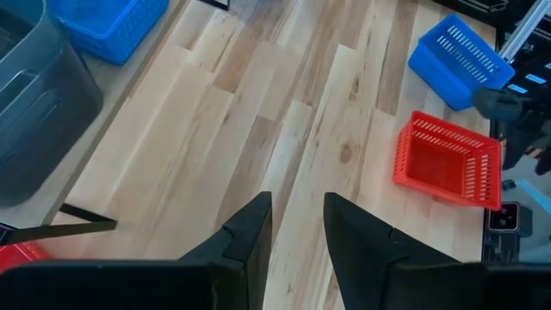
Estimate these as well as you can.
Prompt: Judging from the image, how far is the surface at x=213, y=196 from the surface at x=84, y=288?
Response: 361 millimeters

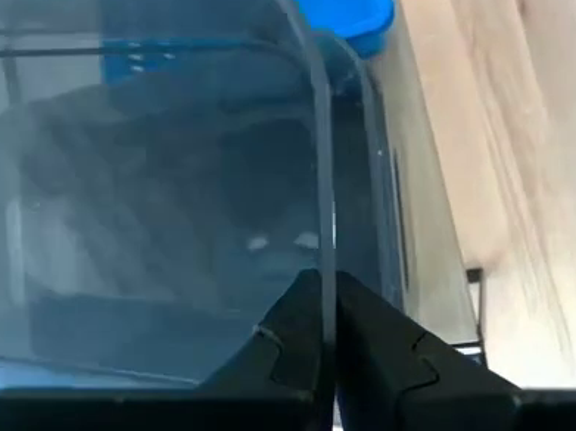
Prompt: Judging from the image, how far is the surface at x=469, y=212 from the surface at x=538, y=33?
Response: 145 millimeters

